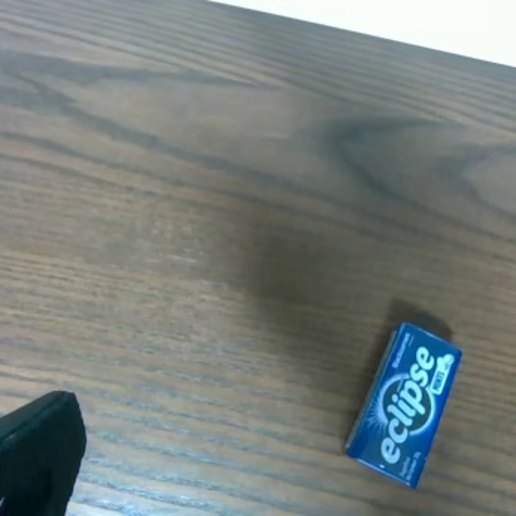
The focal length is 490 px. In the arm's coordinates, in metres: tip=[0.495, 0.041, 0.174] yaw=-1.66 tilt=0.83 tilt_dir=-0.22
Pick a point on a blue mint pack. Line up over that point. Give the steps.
Blue mint pack: pixel (398, 416)
Going straight down, the gripper lands at: (253, 427)
Gap right in the picture ~ 0.074 m
Gap up in the picture ~ 0.006 m
Picture right, in the arm's axes = (cos(yaw), sin(yaw)) = (cos(-1.66), sin(-1.66)) = (-0.089, -0.996)
Picture up, in the arm's axes = (-sin(yaw), cos(yaw)) = (0.996, -0.089)
Move = gap right * picture right + gap up * picture up = 0.074 * (-0.089, -0.996) + 0.006 * (0.996, -0.089) = (-0.001, -0.074) m
Goal = tip + move = (0.495, 0.041) + (-0.001, -0.074) = (0.494, -0.033) m
Distance to move = sqrt((-0.001)**2 + (-0.074)**2) = 0.074 m
Lined up already (within 0.02 m)? 0.074 >= 0.02, so no
